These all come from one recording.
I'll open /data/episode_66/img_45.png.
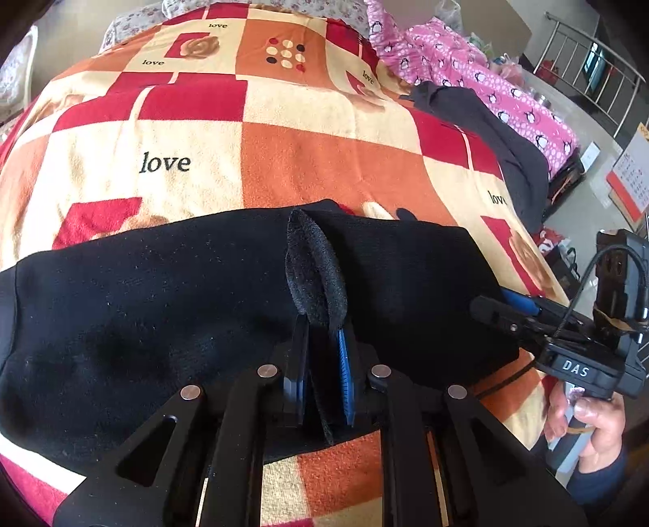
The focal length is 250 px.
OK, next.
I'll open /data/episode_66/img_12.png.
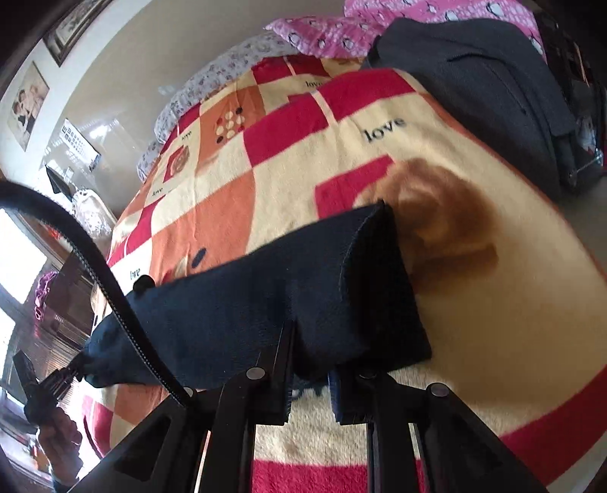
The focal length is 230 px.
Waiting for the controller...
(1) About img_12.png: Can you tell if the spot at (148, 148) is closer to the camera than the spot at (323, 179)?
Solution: no
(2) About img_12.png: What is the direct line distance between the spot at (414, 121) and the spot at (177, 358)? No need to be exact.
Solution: 340 millimetres
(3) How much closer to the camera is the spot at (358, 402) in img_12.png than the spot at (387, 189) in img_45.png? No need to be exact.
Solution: 200 millimetres
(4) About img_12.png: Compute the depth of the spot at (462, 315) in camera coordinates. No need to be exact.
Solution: 97 millimetres
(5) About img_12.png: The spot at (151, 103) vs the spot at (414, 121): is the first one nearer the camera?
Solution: no
